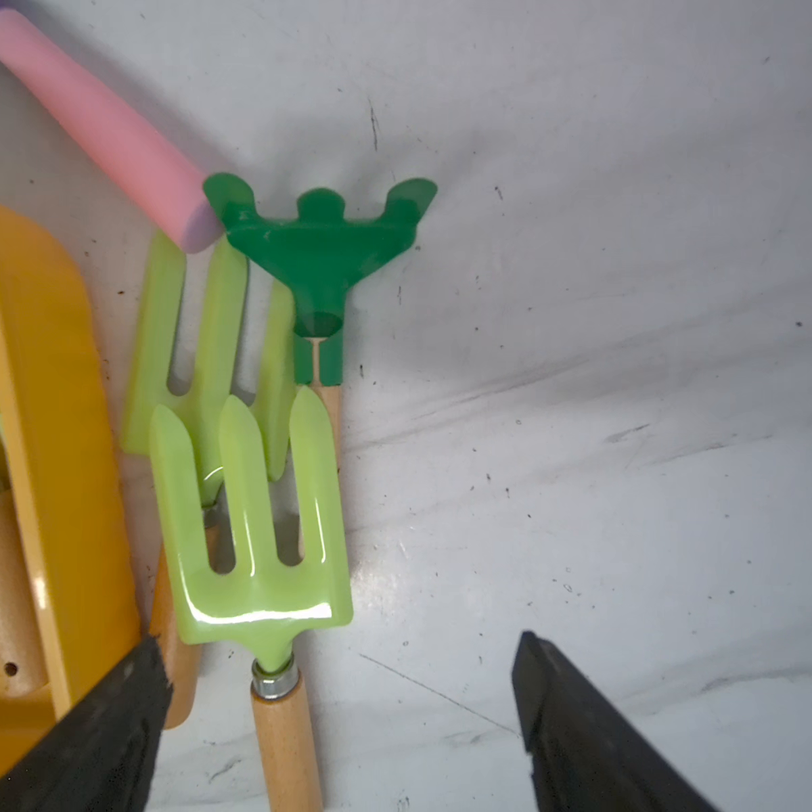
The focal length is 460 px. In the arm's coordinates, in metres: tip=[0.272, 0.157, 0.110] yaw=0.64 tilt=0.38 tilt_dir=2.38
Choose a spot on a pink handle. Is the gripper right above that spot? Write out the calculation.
Pink handle: at (125, 145)
Where the gripper would land: (364, 512)
Gap right in the image ≈ -0.085 m
Gap up in the image ≈ 0.130 m
Image right, in the arm's axes = (cos(yaw), sin(yaw)) = (cos(0.64), sin(0.64)) = (0.802, 0.597)
Image up, in the arm's axes = (-sin(yaw), cos(yaw)) = (-0.597, 0.802)
Move = gap right × image right + gap up × image up = -0.085 × (0.802, 0.597) + 0.130 × (-0.597, 0.802) = (-0.146, 0.054) m
Goal = tip + move = (0.272, 0.157) + (-0.146, 0.054) = (0.126, 0.211) m
Distance to move = √((-0.146)² + 0.054²) = 0.156 m
Lined up (within 0.02 m)? 0.156 ≥ 0.02, so no
